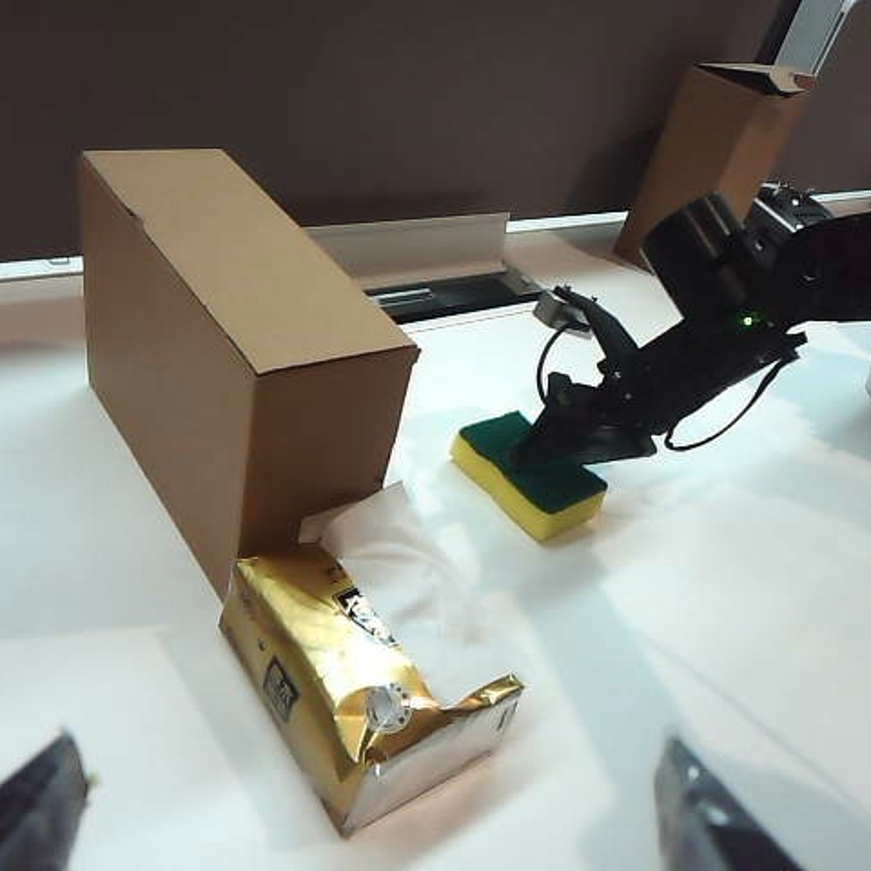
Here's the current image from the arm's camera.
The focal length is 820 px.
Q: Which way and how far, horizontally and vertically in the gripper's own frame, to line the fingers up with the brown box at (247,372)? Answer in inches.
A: 3 inches left and 3 inches down
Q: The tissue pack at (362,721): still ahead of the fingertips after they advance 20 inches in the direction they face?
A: no
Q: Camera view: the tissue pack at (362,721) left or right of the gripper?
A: left
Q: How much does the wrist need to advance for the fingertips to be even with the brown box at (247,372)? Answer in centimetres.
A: 28 centimetres
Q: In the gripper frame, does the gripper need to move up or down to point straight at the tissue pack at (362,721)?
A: down
